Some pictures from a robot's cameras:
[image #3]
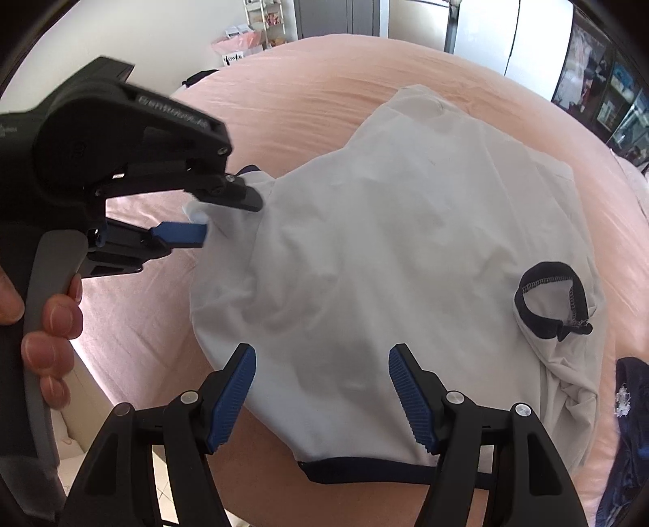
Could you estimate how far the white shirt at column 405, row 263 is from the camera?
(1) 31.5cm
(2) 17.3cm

(2) 17.3cm

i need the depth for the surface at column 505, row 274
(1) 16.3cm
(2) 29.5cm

(1) 16.3cm

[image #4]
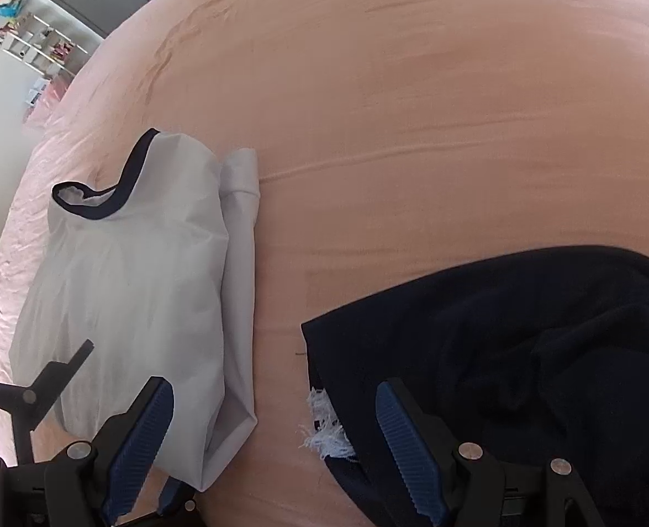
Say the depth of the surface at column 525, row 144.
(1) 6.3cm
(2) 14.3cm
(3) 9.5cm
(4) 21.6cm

(2) 14.3cm

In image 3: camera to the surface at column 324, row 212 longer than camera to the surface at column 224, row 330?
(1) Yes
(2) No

(1) Yes

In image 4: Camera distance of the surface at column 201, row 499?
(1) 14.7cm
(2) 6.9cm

(1) 14.7cm

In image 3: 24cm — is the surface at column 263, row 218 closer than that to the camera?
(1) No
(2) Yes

(2) Yes

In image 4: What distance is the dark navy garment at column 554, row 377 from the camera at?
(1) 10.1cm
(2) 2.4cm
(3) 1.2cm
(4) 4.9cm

(1) 10.1cm

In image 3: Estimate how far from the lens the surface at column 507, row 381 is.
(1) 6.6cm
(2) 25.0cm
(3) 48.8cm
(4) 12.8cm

(4) 12.8cm

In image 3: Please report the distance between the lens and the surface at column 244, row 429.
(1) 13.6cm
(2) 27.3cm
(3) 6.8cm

(1) 13.6cm

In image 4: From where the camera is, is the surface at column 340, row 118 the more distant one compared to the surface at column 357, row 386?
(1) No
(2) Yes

(2) Yes

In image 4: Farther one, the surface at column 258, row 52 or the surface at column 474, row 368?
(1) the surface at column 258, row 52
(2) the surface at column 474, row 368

(1) the surface at column 258, row 52

